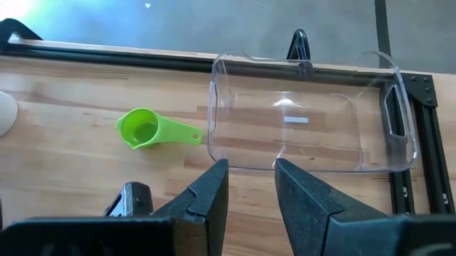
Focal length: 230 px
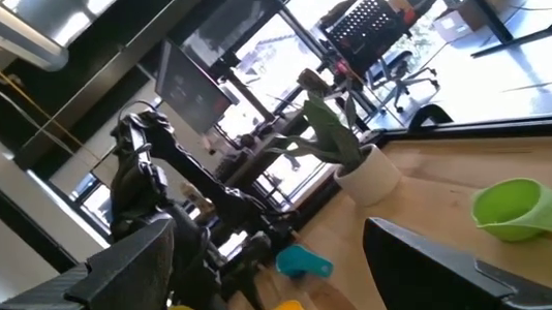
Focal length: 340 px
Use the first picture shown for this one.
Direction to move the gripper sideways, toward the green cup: left.
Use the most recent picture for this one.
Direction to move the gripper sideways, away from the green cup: left.
